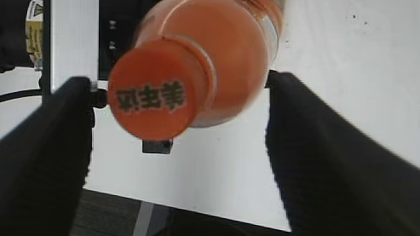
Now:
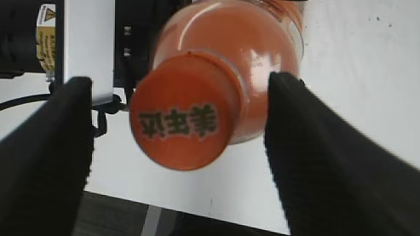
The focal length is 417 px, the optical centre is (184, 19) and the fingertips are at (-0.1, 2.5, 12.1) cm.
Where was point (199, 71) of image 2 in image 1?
[170, 52]
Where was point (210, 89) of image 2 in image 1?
[179, 67]
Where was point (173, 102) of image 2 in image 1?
[146, 80]
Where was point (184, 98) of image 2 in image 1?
[156, 75]
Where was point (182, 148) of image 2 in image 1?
[154, 120]
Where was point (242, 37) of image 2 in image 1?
[216, 27]
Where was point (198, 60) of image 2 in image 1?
[171, 43]
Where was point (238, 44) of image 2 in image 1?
[211, 33]
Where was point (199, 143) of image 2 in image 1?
[169, 115]
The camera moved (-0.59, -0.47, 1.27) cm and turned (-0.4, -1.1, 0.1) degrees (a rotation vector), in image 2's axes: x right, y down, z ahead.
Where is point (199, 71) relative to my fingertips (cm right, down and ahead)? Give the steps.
In image 1: (170, 52)
Lens distortion: small
Corrected for the turn = (170, 52) rotated by (0.4, 1.1, -0.1) degrees = (178, 49)
Parallax in y = 49 - 71 = -22 px
Pixels from centre = 49 - 19 = 30 px
Depth = (focal length * move down - pixels from centre * move ahead) / parallax = (417 * (-0.47) - 30 * 1.27) / (-22) = (-195.99 - 38.1) / (-22) = -234.09 / (-22) = 10.6 cm
Right of the camera = (x - centre x) * depth / focal length = (199 - 184) * 10.6 / 417 = 0.4 cm
Down from the camera = (y - centre y) * depth / focal length = (71 - 19) * 10.6 / 417 = 1.3 cm
Offset = (right, down, depth) - fingertips = (0.4, 1.3, 10.6) - (-0.1, 2.5, 12.1) = (0.5, -1.2, -1.5) cm
Is that point where the fingertips would close? maybe
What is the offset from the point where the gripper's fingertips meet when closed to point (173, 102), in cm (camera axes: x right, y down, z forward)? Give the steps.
In image 1: (146, 80)
Lens distortion: small
Corrected for the turn = (146, 80) rotated by (0.4, 1.1, -0.1) degrees = (154, 77)
Parallax in y = 77 - 102 = -25 px
Pixels from centre = 77 - 19 = 58 px
Depth = (focal length * move down - pixels from centre * move ahead) / parallax = (417 * (-0.47) - 58 * 1.27) / (-25) = (-195.99 - 73.66) / (-25) = -269.65 / (-25) = 10.8 cm
Right of the camera = (x - centre x) * depth / focal length = (173 - 184) * 10.8 / 417 = -0.3 cm
Down from the camera = (y - centre y) * depth / focal length = (102 - 19) * 10.8 / 417 = 2.1 cm
Offset = (right, down, depth) - fingertips = (-0.3, 2.1, 10.8) - (-0.1, 2.5, 12.1) = (-0.2, -0.4, -1.3) cm
Is that point where the fingertips would close? yes
